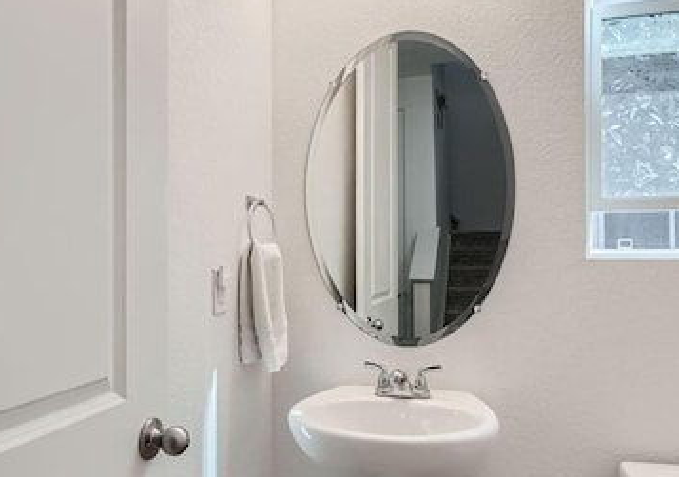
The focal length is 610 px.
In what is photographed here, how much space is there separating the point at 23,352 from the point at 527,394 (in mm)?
1278

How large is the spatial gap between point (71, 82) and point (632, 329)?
137cm

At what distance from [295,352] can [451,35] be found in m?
0.98

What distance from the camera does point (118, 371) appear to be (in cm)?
78

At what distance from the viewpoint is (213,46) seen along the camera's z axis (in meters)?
1.45

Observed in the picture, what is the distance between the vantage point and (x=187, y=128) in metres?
1.31

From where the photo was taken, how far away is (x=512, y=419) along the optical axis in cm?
157

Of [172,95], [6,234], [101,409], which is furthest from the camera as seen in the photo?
[172,95]

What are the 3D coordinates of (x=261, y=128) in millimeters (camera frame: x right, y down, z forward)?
(-218, -303, 1731)

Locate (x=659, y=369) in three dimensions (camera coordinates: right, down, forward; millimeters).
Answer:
(792, 328, 1491)

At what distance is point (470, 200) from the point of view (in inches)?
65.8

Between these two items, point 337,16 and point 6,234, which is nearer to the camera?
point 6,234

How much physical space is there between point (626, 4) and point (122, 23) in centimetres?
143

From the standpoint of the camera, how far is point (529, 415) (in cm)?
156

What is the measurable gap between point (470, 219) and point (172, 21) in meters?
0.89

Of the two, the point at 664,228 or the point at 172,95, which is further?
the point at 664,228

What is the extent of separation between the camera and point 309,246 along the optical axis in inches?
69.6

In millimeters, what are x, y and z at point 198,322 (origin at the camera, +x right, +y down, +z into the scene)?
(-311, 188, 1338)

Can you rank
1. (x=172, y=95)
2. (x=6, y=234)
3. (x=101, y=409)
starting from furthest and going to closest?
1. (x=172, y=95)
2. (x=101, y=409)
3. (x=6, y=234)

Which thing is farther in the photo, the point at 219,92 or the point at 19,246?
the point at 219,92

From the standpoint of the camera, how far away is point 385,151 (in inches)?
69.8

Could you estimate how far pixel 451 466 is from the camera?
129 centimetres

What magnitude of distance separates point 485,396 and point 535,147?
0.67 metres
